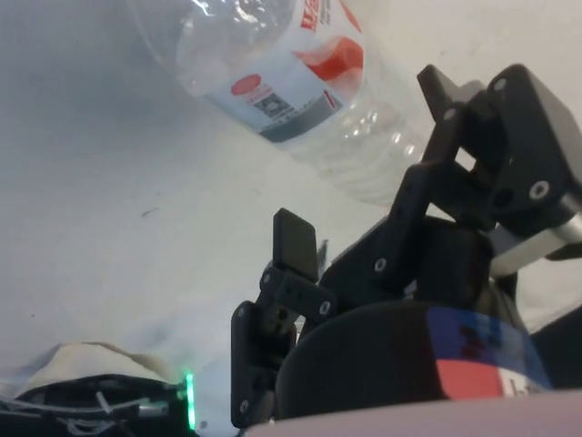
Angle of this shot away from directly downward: 61 deg
